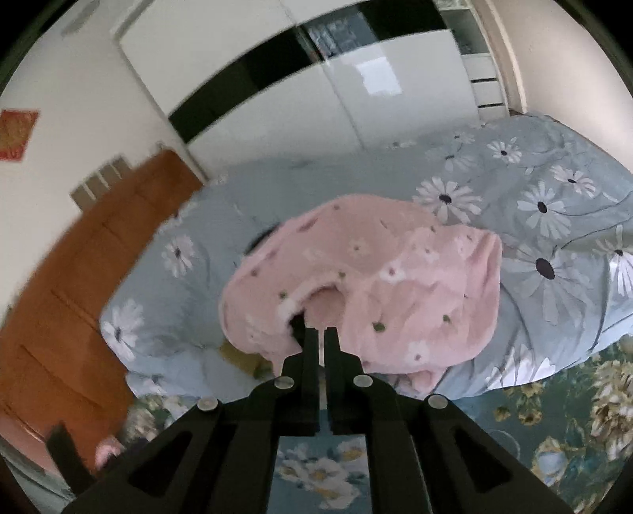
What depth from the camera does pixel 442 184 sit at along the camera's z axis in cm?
61.8

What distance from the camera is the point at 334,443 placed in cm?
33.8

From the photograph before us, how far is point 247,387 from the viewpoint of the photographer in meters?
0.445

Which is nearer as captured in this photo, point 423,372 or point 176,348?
point 423,372

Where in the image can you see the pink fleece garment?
(368, 289)

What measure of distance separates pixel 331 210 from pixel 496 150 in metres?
0.716

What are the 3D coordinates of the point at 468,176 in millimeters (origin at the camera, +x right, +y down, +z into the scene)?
(461, -285, 583)

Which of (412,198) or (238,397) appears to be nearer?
(238,397)

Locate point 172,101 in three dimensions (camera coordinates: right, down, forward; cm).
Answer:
(-93.8, -111.8, 110.3)

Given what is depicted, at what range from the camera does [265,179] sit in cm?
106.5

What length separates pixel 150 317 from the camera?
608 mm

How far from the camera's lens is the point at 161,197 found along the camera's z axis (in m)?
1.020

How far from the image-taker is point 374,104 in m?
1.074

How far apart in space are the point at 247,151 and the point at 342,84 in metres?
0.715

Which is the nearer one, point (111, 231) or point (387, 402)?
point (387, 402)

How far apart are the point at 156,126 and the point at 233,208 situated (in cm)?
105.3

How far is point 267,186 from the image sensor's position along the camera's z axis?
103.6 cm

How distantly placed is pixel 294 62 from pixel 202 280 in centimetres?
118.8
